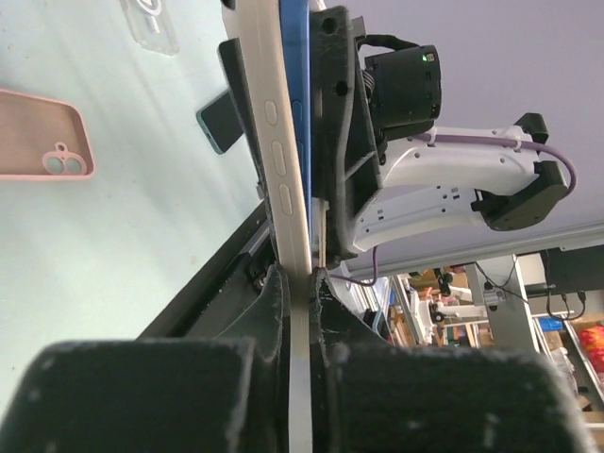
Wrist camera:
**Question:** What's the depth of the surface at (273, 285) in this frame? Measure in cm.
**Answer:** Approximately 12 centimeters.

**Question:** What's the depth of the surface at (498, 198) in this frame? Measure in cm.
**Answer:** Approximately 43 centimeters.

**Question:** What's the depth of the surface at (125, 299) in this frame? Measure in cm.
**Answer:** Approximately 37 centimeters.

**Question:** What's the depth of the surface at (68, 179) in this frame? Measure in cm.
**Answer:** Approximately 34 centimeters.

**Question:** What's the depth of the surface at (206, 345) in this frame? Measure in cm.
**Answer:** Approximately 3 centimeters.

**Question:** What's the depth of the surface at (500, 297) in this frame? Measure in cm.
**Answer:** Approximately 102 centimeters.

